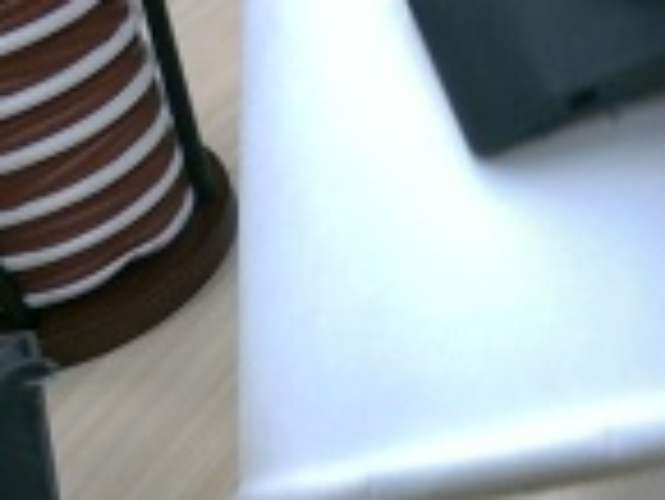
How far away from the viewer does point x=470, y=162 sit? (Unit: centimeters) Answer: roughly 9.4 centimetres
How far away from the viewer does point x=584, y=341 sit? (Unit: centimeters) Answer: roughly 8.6 centimetres
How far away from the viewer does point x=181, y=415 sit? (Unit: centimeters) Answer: roughly 25.8 centimetres
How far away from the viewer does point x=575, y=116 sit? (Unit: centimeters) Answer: roughly 8.8 centimetres
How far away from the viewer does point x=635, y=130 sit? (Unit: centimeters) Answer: roughly 9.3 centimetres
